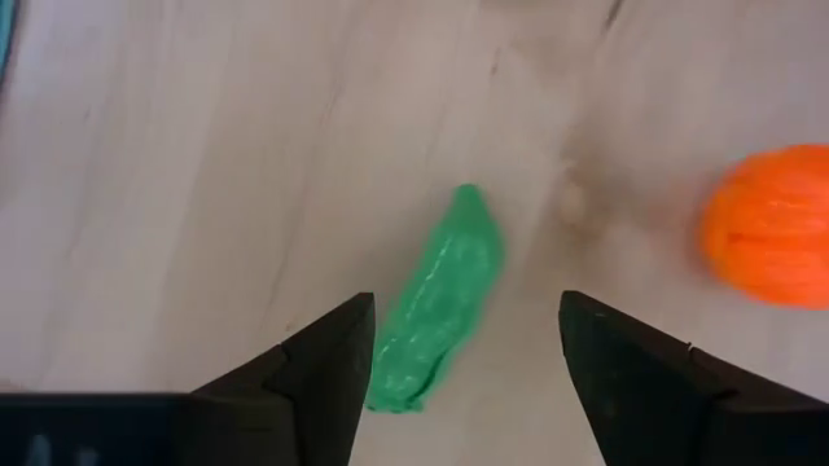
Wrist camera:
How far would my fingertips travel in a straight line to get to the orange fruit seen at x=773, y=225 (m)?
The fingertips are 0.104 m from the orange fruit seen at x=773, y=225.
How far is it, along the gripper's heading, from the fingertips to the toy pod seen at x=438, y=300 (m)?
About 0.031 m along the axis.
